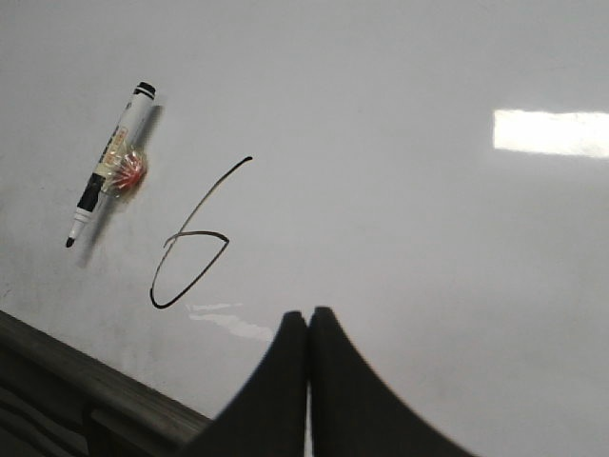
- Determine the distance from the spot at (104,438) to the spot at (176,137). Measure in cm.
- ~22.9 centimetres
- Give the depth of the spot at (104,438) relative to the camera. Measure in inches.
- 13.3 inches or so.
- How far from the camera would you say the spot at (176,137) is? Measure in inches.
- Maybe 14.6 inches.
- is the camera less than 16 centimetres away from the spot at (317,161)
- no
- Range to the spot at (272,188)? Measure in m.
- Maybe 0.311 metres.
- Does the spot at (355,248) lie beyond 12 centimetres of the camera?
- yes
